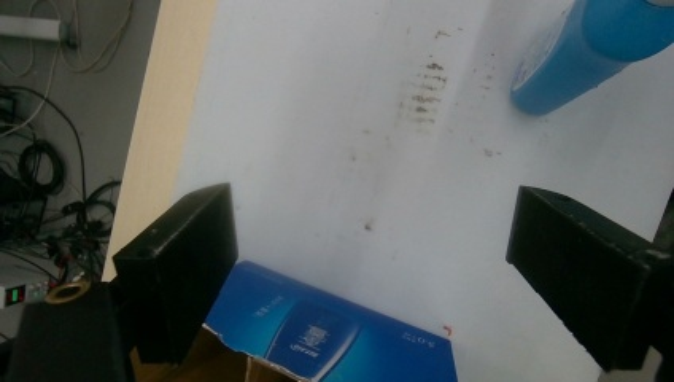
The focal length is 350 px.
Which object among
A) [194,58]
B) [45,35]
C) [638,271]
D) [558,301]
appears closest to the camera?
[638,271]

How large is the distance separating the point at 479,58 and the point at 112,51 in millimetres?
1319

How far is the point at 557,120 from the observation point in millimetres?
328

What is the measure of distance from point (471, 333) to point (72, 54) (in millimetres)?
1551

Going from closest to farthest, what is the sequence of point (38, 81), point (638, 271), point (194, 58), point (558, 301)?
point (638, 271) → point (558, 301) → point (194, 58) → point (38, 81)

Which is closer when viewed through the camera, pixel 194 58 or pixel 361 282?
pixel 361 282

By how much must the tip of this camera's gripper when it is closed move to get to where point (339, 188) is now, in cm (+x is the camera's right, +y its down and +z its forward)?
(-0.7, -1.1, 26.4)

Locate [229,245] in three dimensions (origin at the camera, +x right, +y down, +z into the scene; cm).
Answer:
(-3.1, 1.5, 9.8)

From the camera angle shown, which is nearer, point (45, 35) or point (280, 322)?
point (280, 322)

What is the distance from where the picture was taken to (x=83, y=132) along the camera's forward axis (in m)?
1.25

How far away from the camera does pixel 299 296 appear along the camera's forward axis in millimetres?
351

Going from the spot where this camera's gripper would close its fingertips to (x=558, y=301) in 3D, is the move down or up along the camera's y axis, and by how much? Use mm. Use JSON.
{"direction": "down", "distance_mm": 19}

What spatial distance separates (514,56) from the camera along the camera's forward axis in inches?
13.15

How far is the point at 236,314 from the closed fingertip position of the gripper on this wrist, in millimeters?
213

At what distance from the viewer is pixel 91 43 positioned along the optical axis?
1220mm

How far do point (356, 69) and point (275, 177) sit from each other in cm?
14.8

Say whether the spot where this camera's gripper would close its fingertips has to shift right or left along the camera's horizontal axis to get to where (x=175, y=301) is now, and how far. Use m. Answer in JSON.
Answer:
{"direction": "left", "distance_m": 0.043}

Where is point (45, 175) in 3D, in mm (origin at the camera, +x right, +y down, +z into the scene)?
(-1105, -59, 1294)

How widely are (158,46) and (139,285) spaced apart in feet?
1.55

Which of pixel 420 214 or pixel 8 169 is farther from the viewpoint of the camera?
pixel 8 169

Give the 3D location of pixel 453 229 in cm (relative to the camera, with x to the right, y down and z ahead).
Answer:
(11.9, 3.9, 35.3)

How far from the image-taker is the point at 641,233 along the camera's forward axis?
317 millimetres

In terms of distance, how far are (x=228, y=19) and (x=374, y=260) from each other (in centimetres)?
32.1

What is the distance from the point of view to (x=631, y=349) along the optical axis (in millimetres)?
66

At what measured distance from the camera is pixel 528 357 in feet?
1.12

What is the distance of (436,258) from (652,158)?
0.706 ft

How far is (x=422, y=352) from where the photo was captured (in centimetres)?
31.5
